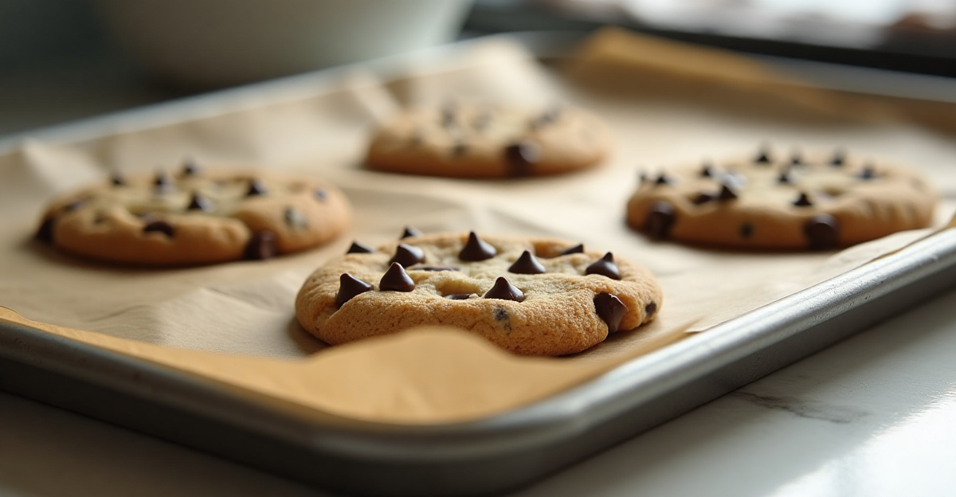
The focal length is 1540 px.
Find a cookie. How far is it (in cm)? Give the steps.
Pixel: (479, 292)
Edge pixels: (301, 290), (660, 295)
Size in the image = √((660 − 301)² + (295 − 290)²) = 359 px
Actual size ≈ 8.4 cm
Depth = focal length × actual size ÷ size in the image = 1540 × 8.4 ÷ 359 = 36.0 cm
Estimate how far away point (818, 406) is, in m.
0.321
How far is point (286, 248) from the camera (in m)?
0.431
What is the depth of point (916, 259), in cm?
35.3
